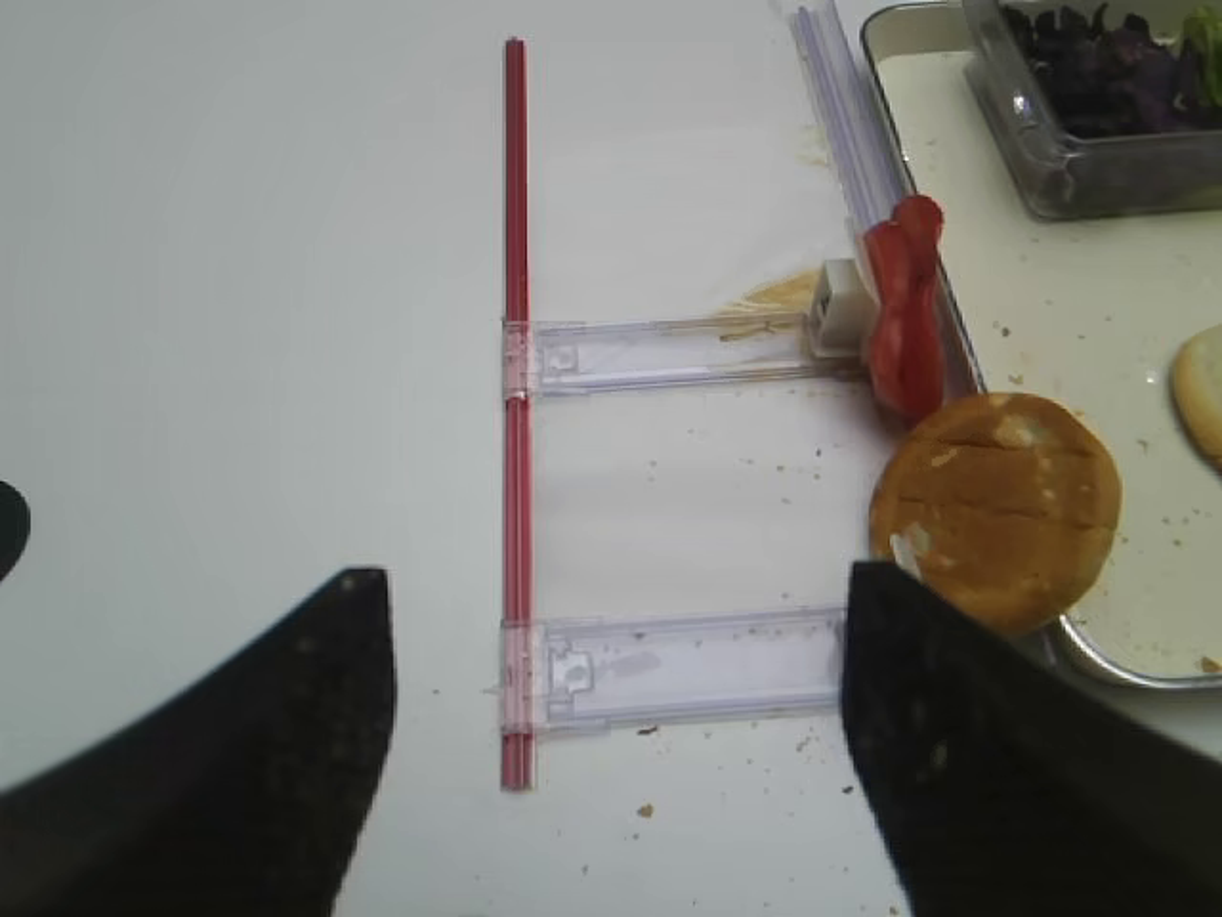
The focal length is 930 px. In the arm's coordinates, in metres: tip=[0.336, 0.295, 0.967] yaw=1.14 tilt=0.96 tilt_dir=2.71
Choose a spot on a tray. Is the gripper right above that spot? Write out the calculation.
Tray: at (1075, 314)
Where the gripper would land: (607, 874)
Gap right in the picture ~ 0.204 m
Gap up in the picture ~ 0.218 m
Picture right, in the arm's axes = (cos(yaw), sin(yaw)) = (cos(1.14), sin(1.14)) = (0.418, 0.909)
Picture up, in the arm's axes = (-sin(yaw), cos(yaw)) = (-0.909, 0.418)
Move = gap right * picture right + gap up * picture up = 0.204 * (0.418, 0.909) + 0.218 * (-0.909, 0.418) = (-0.113, 0.277) m
New position = tip + move = (0.336, 0.295) + (-0.113, 0.277) = (0.223, 0.572) m
Distance to move = sqrt((-0.113)**2 + 0.277**2) = 0.299 m
Lined up (within 0.02 m)? 0.299 >= 0.02, so no
